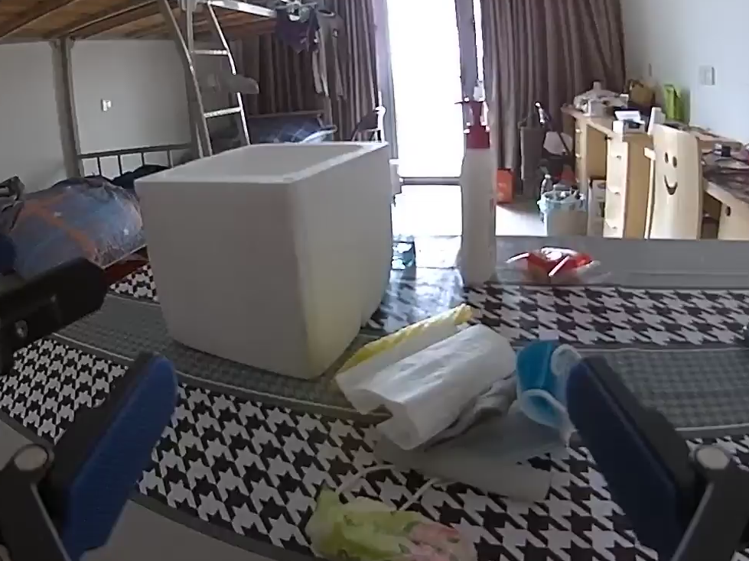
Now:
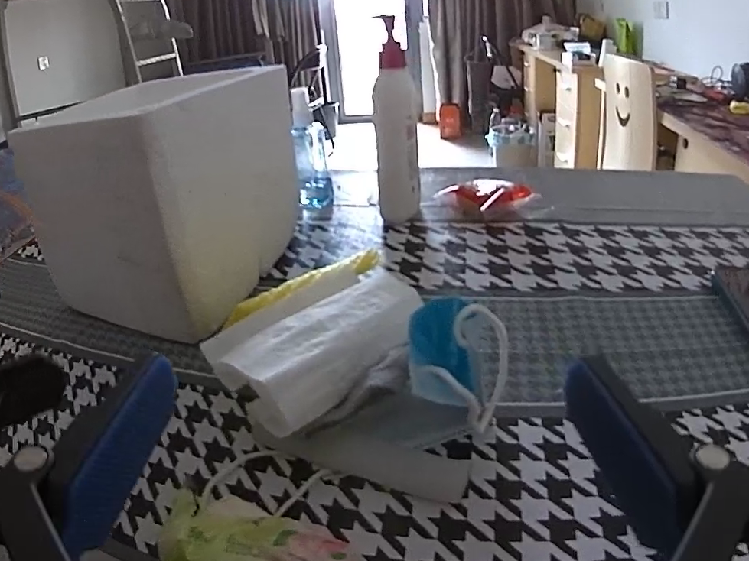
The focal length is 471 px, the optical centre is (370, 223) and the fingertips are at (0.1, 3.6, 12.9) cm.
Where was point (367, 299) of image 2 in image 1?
[471, 344]
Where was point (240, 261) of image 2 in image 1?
[349, 312]
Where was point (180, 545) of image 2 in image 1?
[339, 527]
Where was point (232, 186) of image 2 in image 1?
[348, 247]
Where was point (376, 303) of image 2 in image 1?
[478, 347]
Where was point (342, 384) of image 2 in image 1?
[455, 408]
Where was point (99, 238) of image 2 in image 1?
[227, 285]
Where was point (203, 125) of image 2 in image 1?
[333, 194]
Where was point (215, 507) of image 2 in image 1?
[350, 506]
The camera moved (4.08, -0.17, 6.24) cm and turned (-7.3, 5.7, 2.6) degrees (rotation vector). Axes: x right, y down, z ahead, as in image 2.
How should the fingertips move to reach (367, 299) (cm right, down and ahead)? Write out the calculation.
Match in image 1: (471, 344)
Lens distortion: too large to triangulate
Depth ≈ 24.9 cm
Right of the camera = (x - centre x) * depth / focal length = (367 - 370) * 24.9 / 471 = -0.2 cm
Down from the camera = (y - centre y) * depth / focal length = (299 - 223) * 24.9 / 471 = 4.0 cm
Offset = (right, down, depth) - fingertips = (-0.2, 4.0, 24.9) - (0.1, 3.6, 12.9) = (-0.3, 0.4, 12.0) cm
Between the fingers? no
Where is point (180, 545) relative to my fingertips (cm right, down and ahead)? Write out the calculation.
Match in image 1: (339, 527)
Lens distortion: too large to triangulate
Depth ≈ 12.9 cm
Right of the camera ≈ -6.8 cm
Down from the camera ≈ 11.6 cm
Offset = (right, down, depth) - fingertips = (-6.8, 11.6, 12.9) - (0.1, 3.6, 12.9) = (-6.9, 8.0, 0.0) cm
Between the fingers? no
